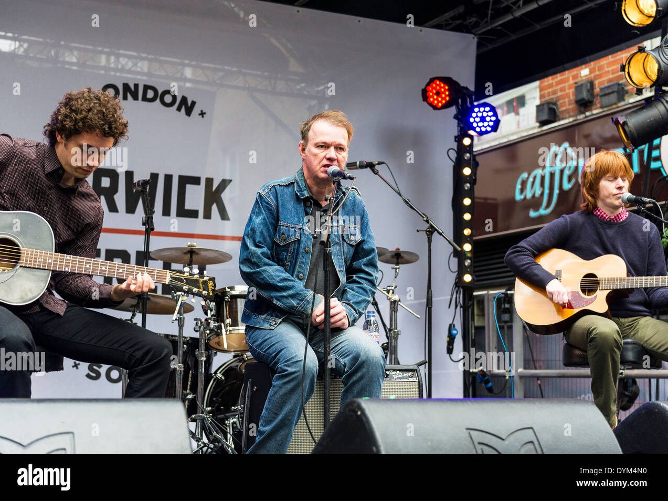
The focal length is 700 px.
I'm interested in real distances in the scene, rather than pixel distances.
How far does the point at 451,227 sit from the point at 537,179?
10.0 ft

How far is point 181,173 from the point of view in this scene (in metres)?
6.50

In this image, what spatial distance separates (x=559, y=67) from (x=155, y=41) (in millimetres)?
4445

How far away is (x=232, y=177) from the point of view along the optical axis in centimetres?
664

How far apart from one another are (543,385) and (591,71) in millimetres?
4426

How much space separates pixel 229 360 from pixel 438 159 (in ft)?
10.2

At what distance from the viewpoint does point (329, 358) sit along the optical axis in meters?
3.15

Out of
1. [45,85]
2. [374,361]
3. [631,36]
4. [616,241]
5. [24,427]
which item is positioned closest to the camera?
[24,427]

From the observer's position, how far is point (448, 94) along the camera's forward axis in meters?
7.07

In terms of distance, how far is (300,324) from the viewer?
3318 millimetres

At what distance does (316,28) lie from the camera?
7031 mm

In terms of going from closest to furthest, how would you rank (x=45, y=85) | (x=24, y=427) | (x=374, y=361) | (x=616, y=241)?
(x=24, y=427) → (x=374, y=361) → (x=616, y=241) → (x=45, y=85)

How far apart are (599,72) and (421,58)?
3.44 m

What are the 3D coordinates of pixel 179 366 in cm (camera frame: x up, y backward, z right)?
(-84, -502, -112)

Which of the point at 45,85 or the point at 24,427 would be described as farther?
the point at 45,85

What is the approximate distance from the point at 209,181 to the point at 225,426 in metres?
2.29

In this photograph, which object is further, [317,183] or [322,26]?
[322,26]

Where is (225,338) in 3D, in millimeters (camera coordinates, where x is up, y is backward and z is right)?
(-678, -5396, -841)

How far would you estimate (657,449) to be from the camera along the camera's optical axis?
1920 millimetres

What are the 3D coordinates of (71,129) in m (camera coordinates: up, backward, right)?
(0.56, -3.25, -1.22)

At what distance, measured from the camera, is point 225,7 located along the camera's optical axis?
22.1 ft

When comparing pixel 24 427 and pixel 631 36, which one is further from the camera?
pixel 631 36

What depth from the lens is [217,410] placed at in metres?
5.79
